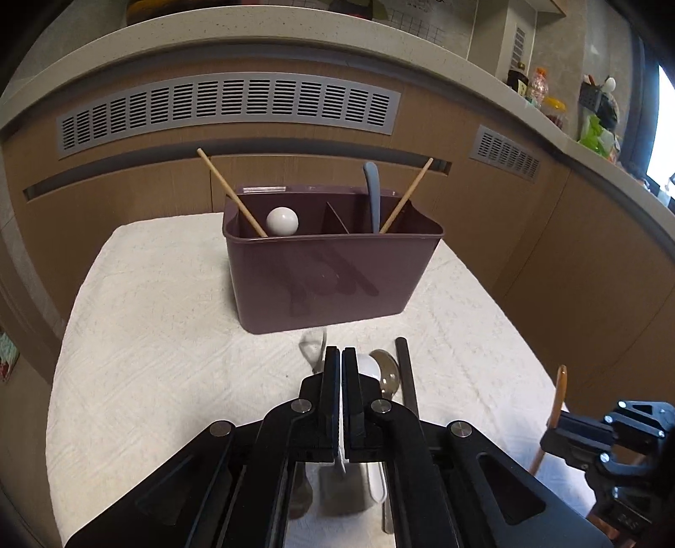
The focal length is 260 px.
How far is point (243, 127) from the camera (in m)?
0.311
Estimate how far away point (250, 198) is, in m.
0.214
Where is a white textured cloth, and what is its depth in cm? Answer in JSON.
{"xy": [158, 358], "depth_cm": 18.5}
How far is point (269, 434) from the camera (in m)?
0.066
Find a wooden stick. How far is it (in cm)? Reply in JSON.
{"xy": [230, 193], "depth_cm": 19.9}
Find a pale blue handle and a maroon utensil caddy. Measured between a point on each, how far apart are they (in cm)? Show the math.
Pale blue handle: pixel (371, 172), depth ≈ 22.3 cm
Maroon utensil caddy: pixel (331, 272), depth ≈ 20.4 cm
Offset across the image ≈ 10.2 cm
Depth offset = 22.3 - 20.4 = 1.9 cm
Distance = sqrt(offset across the image^2 + depth offset^2) = sqrt(10.2^2 + 1.9^2) = 10.4 cm
